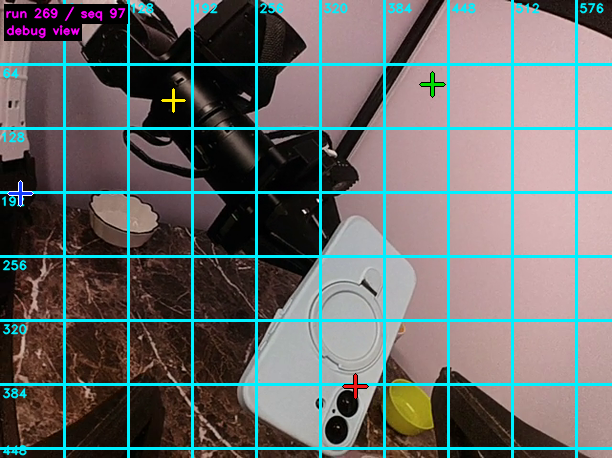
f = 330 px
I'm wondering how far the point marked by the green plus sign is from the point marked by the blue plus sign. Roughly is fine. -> 91 centimetres
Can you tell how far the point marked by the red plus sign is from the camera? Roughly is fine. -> 17 centimetres
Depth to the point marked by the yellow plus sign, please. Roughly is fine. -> 22 centimetres
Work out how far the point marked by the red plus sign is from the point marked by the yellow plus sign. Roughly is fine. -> 23 centimetres
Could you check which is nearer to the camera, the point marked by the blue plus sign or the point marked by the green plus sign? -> the point marked by the blue plus sign
